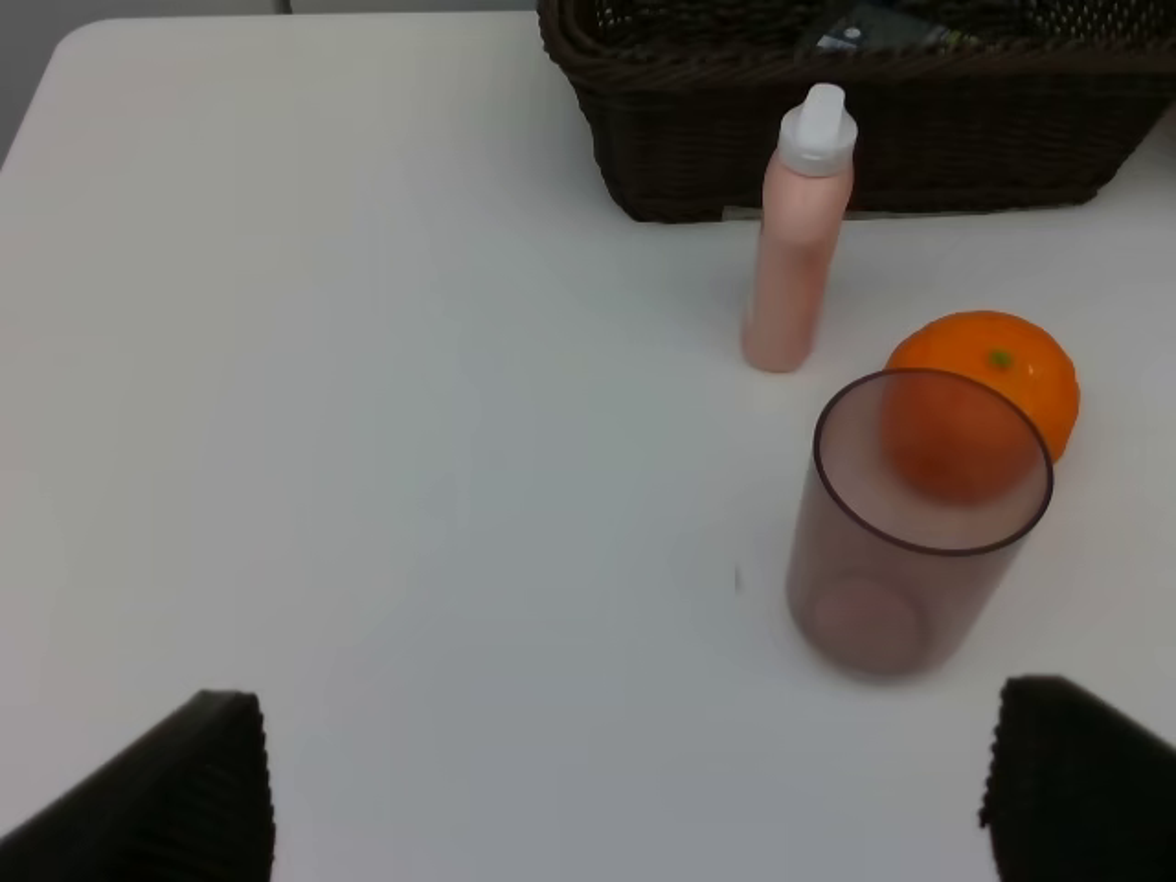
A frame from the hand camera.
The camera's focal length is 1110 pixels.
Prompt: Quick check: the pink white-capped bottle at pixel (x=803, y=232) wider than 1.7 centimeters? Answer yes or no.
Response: yes

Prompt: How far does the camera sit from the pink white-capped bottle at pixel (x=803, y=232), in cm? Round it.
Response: Its depth is about 43 centimeters.

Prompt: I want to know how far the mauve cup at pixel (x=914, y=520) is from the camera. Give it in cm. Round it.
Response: The camera is 39 centimeters from the mauve cup at pixel (x=914, y=520).

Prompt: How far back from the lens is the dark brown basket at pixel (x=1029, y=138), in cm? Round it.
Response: Looks like 50 centimeters.

